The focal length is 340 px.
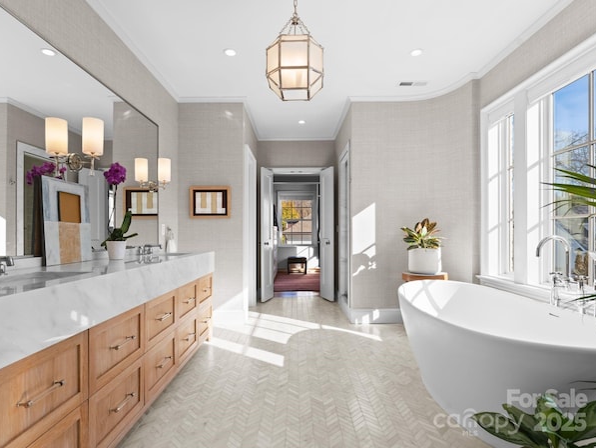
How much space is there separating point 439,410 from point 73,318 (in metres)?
2.10

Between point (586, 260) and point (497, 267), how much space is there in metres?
1.01

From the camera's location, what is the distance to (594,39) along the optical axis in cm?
214

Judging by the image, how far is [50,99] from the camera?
6.19 ft

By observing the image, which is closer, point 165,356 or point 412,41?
point 165,356

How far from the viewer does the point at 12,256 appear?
166 centimetres

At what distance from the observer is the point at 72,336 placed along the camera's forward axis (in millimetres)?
1320

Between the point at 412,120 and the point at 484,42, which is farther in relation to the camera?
the point at 412,120

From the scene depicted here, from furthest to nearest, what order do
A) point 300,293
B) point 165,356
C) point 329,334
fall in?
point 300,293 > point 329,334 > point 165,356

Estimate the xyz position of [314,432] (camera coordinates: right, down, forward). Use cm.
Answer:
(9, 118, 192)

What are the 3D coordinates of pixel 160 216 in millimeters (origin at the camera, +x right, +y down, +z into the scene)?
(-1421, -77, 3449)

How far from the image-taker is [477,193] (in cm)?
352

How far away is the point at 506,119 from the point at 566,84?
79 centimetres

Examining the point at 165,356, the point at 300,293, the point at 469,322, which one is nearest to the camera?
the point at 165,356

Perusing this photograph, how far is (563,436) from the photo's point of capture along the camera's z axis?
1105 mm

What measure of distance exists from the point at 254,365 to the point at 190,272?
94 cm

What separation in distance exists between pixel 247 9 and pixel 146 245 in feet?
6.94

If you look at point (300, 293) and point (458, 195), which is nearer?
point (458, 195)

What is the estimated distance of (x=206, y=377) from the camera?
2.58m

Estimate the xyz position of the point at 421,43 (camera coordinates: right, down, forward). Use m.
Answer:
(1.07, -1.55, 2.94)

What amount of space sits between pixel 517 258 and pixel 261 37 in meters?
2.86

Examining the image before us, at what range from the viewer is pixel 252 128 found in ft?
16.4

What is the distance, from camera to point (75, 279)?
4.51 ft
